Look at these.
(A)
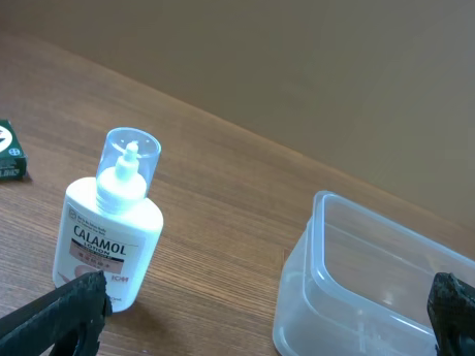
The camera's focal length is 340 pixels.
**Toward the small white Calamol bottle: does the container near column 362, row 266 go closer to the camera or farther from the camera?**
closer

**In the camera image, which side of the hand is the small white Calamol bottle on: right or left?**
left

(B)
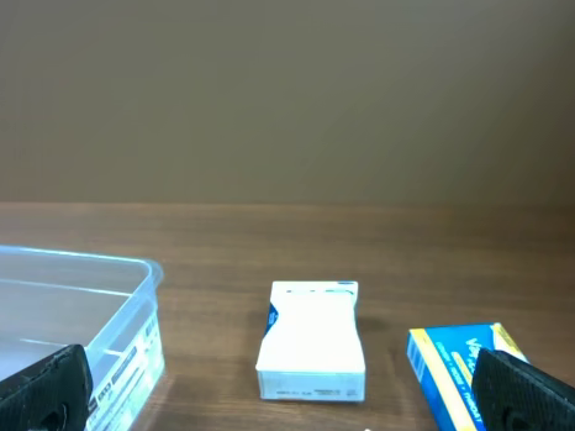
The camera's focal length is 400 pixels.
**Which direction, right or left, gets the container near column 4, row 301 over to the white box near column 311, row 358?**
right

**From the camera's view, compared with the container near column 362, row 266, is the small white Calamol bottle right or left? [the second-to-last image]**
left

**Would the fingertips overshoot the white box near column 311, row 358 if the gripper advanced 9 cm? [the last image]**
no

